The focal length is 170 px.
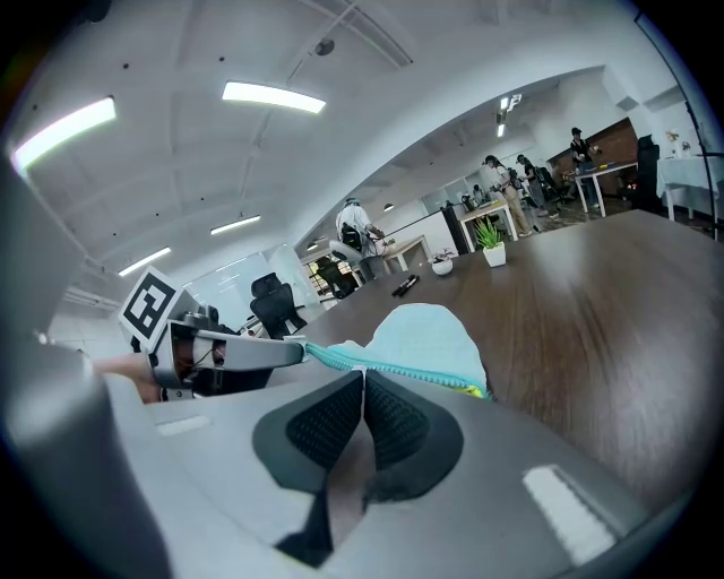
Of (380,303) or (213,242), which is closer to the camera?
(380,303)

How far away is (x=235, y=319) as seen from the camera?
376.5 centimetres

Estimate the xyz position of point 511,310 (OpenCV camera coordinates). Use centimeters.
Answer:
(22.0, 3.5, 20.9)

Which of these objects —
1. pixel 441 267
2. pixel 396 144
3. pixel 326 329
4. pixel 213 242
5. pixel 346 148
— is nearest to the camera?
pixel 441 267

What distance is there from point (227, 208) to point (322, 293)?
3523 millimetres

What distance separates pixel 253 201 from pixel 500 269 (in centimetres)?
514.2

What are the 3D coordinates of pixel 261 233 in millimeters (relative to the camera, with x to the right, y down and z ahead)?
(-2971, -1546, 4355)

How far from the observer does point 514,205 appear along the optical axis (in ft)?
6.686

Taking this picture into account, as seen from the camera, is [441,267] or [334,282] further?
[334,282]

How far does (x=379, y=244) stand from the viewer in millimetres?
2017

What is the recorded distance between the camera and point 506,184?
1.978 m

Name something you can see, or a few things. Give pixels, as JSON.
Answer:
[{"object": "zipper", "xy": [407, 372]}]

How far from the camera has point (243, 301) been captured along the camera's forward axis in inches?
155.96

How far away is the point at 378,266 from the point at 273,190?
12.411 ft

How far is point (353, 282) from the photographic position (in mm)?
3032

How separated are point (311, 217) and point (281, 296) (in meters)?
2.952

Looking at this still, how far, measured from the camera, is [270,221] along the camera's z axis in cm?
452.2

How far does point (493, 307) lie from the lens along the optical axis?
0.242m
